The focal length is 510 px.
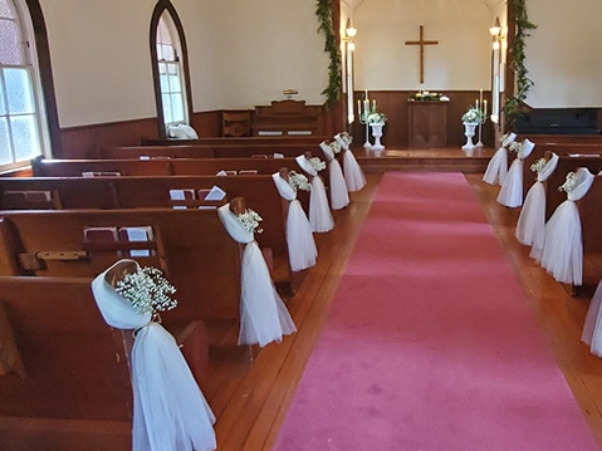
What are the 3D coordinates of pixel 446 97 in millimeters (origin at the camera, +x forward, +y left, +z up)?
(10575, -3218, 2824)

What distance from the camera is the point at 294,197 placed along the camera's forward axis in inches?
146

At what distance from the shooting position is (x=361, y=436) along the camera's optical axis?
2.32 metres

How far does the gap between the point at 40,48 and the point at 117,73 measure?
4.13 feet

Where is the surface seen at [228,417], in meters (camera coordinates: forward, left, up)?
(2.60, 0.29, -0.86)

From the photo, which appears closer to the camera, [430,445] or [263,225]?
[430,445]

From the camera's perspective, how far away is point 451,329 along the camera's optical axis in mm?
3073

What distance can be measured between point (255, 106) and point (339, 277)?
5875 mm

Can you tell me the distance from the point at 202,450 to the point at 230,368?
75 cm

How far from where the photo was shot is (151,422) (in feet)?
6.61

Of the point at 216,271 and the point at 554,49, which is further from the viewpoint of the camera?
the point at 554,49

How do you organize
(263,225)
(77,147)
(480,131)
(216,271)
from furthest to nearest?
(480,131) > (77,147) > (263,225) > (216,271)

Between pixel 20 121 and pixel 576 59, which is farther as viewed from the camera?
pixel 576 59

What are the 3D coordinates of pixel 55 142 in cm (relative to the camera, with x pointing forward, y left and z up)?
(549, 224, 84)

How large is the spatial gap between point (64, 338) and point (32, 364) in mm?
176

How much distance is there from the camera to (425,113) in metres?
10.2

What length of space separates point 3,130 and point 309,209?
2707mm

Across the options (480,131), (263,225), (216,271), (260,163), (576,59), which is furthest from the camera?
(480,131)

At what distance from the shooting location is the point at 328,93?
28.6 feet

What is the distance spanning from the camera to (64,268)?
2985mm

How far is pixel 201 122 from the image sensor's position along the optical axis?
868cm

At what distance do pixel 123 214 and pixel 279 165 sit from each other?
1882 millimetres

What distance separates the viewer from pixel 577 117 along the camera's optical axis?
784 cm
